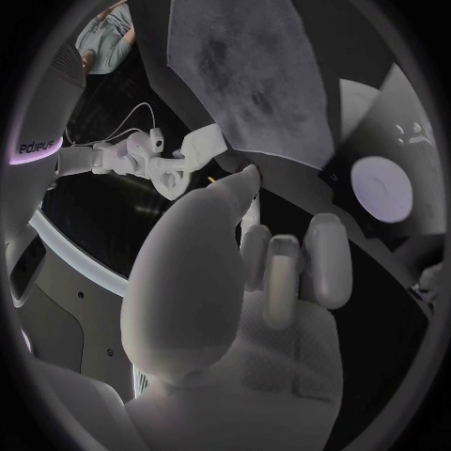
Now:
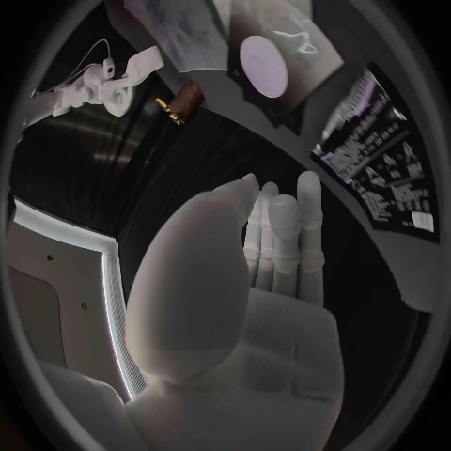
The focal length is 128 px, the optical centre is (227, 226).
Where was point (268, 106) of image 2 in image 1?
[368, 221]
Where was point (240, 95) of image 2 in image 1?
[328, 196]
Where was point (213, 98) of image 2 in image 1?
[281, 184]
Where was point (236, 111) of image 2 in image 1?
[314, 206]
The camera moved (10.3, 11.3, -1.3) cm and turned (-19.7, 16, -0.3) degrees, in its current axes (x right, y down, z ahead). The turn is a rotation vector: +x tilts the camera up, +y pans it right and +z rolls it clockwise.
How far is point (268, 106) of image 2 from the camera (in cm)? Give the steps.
Same point in image 1: (368, 221)
Lens distortion: too large to triangulate
Depth ≈ 17.7 cm
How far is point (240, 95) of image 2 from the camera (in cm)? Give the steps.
Same point in image 1: (328, 196)
Lens distortion: too large to triangulate
Depth ≈ 21.9 cm
